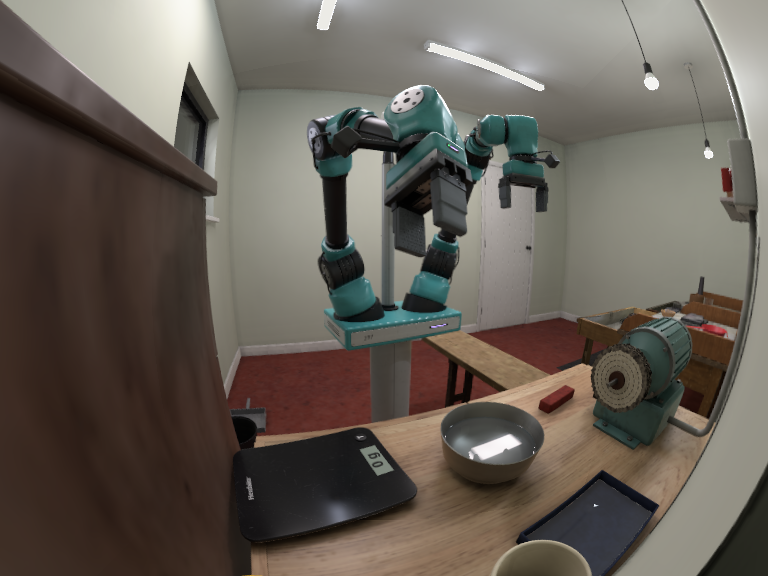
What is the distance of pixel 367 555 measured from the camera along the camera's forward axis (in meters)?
0.221

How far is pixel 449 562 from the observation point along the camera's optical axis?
20.7 cm

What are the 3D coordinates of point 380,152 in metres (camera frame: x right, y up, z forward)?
(-0.035, 1.336, 2.707)

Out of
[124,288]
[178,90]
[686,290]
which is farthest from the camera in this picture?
[686,290]

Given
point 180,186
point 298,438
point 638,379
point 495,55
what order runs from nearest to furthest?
point 180,186, point 638,379, point 298,438, point 495,55

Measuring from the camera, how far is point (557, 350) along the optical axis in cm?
269.7

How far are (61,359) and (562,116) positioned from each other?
3.843 m

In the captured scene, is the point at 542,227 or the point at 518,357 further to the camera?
the point at 542,227

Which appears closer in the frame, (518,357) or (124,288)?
(124,288)

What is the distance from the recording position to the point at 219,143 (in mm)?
1817

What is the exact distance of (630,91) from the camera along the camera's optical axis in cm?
157.6

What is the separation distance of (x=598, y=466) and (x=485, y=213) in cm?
322.1

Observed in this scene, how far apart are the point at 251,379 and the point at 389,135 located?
2.252 m

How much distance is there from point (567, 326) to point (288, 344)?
11.482 feet

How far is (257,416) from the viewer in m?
1.666

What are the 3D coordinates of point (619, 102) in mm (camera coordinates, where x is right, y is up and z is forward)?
(2320, 1827, 1837)

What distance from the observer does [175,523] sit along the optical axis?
0.128 metres

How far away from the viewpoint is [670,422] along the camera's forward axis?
30.7 centimetres

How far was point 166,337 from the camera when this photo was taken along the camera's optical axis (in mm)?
201

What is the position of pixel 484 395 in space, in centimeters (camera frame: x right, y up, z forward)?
(73.2, -78.3, 197.3)

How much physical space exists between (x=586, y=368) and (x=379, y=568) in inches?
27.01

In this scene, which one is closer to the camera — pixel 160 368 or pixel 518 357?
pixel 160 368

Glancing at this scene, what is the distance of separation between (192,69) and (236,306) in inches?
80.49
